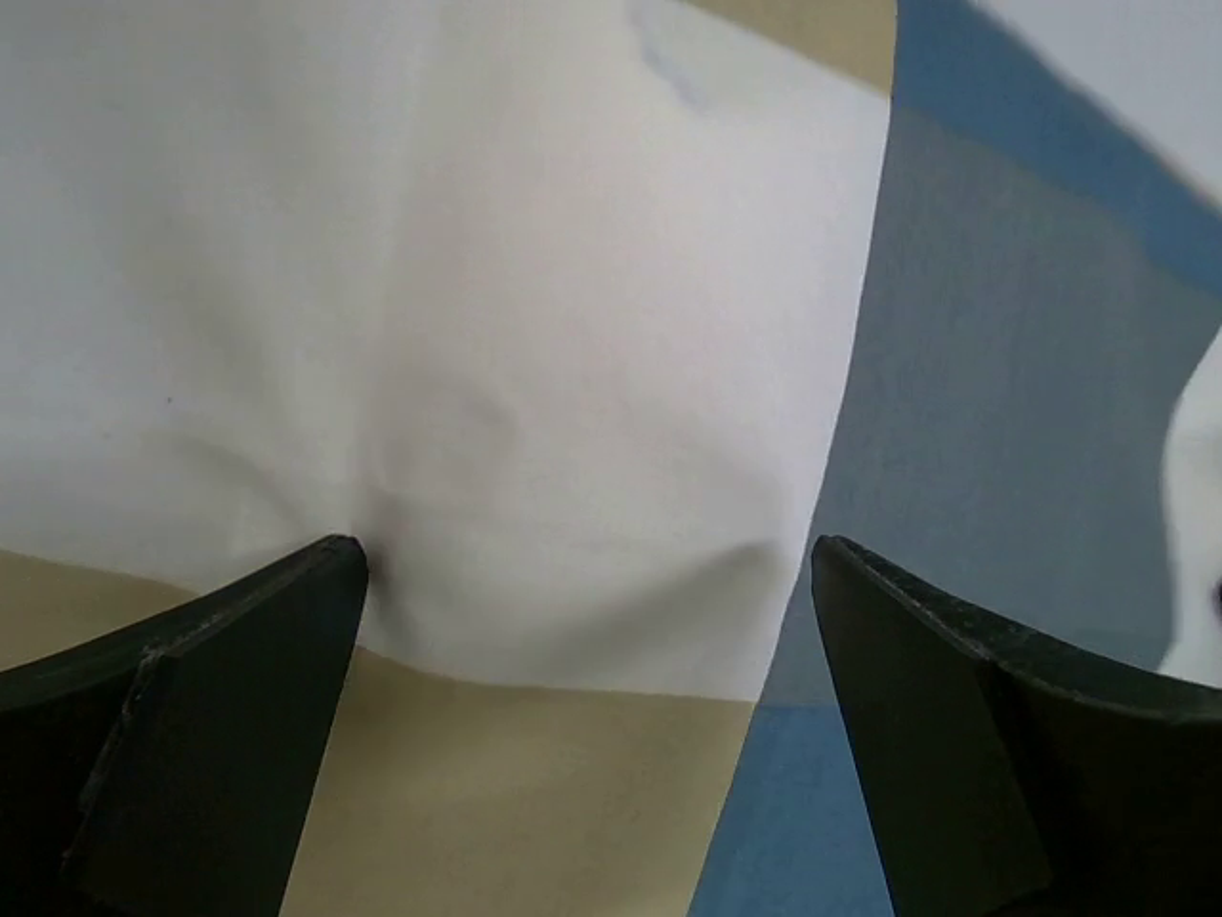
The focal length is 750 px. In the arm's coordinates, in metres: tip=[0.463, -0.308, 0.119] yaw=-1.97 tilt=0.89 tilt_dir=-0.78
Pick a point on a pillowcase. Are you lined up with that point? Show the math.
Pillowcase: at (573, 287)
Going straight down, the gripper lands at: (582, 548)
Error right in the picture ≈ -0.002 m
Error up in the picture ≈ 0.051 m
Picture right, in the arm's axes = (cos(yaw), sin(yaw)) = (cos(-1.97), sin(-1.97)) = (-0.389, -0.921)
Picture up, in the arm's axes = (-sin(yaw), cos(yaw)) = (0.921, -0.389)
Move = error right · picture right + error up · picture up = -0.002 · (-0.389, -0.921) + 0.051 · (0.921, -0.389) = (0.048, -0.018) m
Goal = tip + move = (0.463, -0.308) + (0.048, -0.018) = (0.511, -0.326) m
Distance to move = √(0.048² + (-0.018)²) = 0.051 m
Lined up (within 0.02 m)? 0.051 ≥ 0.02, so no
